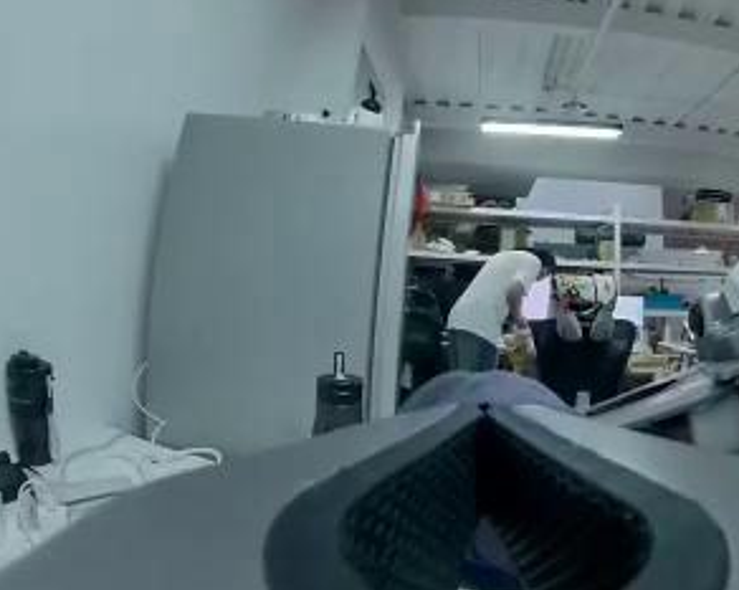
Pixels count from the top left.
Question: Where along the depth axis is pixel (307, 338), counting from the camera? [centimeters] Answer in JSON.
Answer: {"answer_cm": 81.4}

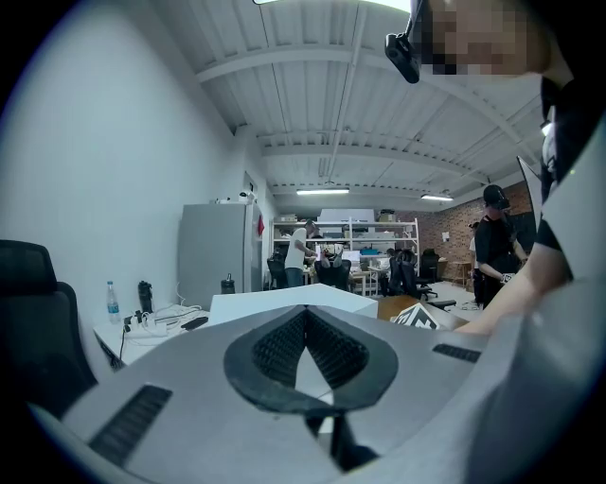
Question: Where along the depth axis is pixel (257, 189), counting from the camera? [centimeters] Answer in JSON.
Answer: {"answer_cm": 206.8}

